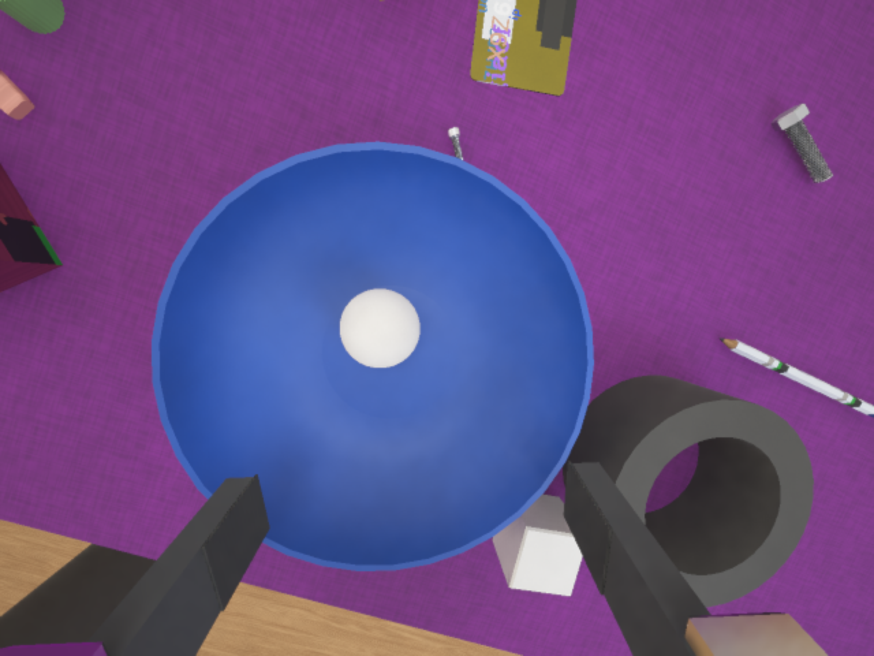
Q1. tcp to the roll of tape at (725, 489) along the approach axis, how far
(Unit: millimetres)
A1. 64

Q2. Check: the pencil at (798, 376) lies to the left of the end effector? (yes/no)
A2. No.

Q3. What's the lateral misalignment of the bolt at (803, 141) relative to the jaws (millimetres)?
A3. right: 226

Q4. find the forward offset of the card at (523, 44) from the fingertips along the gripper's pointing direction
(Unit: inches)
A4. 4.6

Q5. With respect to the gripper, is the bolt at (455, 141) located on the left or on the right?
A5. right

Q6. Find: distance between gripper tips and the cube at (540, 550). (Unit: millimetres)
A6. 102

